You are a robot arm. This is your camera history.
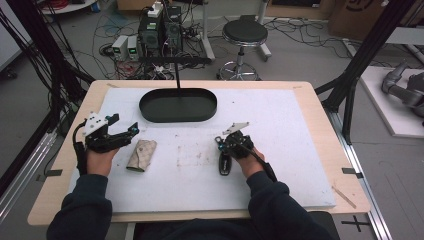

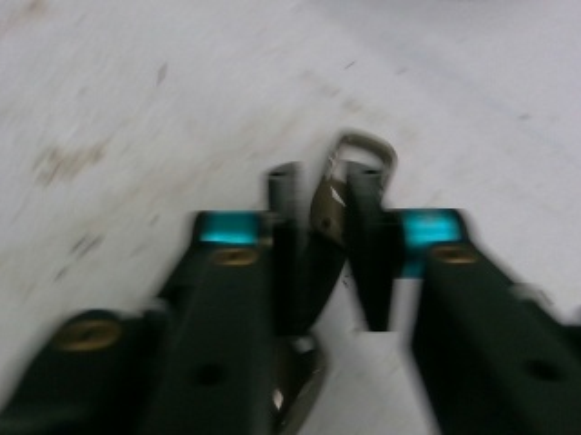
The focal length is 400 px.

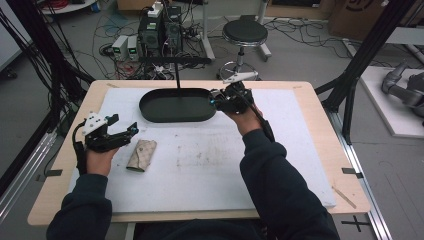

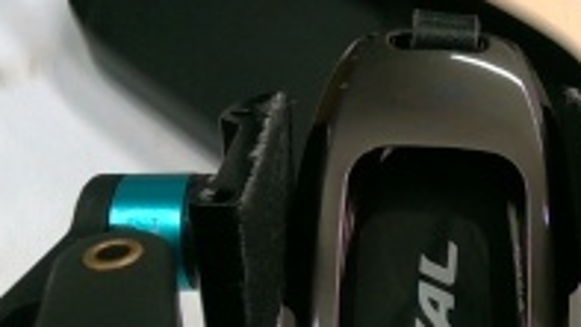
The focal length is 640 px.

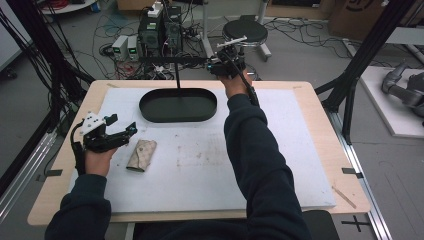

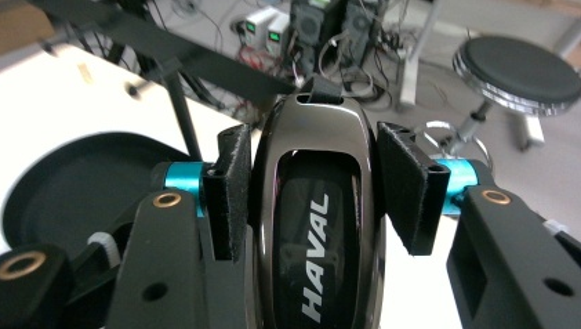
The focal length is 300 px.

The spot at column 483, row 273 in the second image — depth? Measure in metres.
0.071 m

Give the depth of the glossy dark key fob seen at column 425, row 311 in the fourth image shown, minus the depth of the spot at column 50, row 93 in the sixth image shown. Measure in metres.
-0.316 m

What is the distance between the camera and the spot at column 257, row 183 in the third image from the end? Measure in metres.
0.081 m

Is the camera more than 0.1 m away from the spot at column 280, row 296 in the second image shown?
nope

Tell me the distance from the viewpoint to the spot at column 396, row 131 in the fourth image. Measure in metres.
0.094 m

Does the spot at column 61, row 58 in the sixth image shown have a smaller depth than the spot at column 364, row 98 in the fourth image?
nope

